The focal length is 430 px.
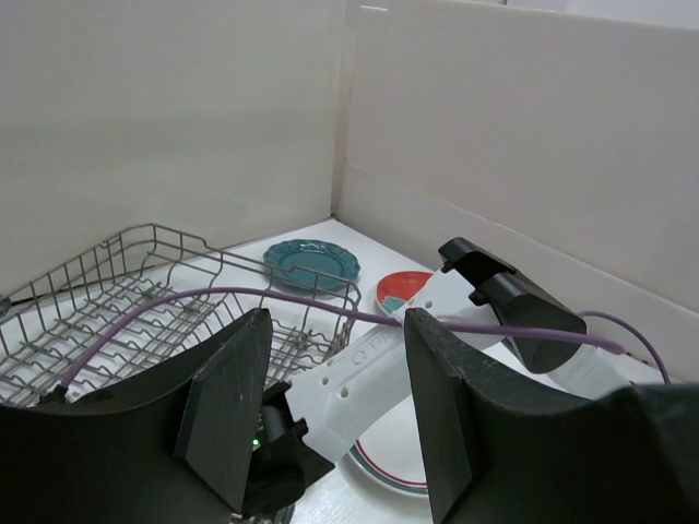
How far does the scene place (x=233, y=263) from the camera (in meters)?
0.876

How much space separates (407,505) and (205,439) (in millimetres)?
484

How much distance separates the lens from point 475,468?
65 mm

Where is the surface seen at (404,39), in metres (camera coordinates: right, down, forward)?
(0.112, -0.493, 0.917)

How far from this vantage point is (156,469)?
65 mm

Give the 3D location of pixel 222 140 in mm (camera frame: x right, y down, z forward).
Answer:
(-261, -256, 854)

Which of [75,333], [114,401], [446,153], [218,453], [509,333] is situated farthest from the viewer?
[446,153]

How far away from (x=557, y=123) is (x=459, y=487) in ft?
2.761

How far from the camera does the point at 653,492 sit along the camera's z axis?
0.104ft

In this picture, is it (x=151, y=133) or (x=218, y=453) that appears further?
(x=151, y=133)

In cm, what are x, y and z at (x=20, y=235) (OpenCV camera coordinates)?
(-51.1, -5.1, 65.0)

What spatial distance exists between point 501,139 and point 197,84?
1.933 ft

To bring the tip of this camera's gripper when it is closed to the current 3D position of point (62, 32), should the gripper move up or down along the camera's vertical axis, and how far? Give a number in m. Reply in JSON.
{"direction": "up", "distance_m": 0.345}

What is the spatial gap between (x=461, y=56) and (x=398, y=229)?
0.416 meters

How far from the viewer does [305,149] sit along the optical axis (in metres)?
1.036

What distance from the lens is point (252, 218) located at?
39.35 inches

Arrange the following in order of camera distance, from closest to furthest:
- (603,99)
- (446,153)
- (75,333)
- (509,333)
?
(509,333) < (75,333) < (603,99) < (446,153)

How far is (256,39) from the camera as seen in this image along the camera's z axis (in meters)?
0.819

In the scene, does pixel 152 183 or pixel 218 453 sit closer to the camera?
pixel 218 453

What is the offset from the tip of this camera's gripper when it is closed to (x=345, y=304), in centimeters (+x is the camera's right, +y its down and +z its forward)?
(-0.6, 4.6, 59.1)

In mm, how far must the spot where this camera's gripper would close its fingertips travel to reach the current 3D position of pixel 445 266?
225

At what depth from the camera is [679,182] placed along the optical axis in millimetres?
686

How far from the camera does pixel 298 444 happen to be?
1.063ft

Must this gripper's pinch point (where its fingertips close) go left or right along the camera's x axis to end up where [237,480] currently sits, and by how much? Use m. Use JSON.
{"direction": "left", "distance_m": 0.023}

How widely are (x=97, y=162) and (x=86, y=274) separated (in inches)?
7.80

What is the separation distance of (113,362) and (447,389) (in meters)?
0.640

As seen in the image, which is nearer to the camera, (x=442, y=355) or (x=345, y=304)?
(x=442, y=355)
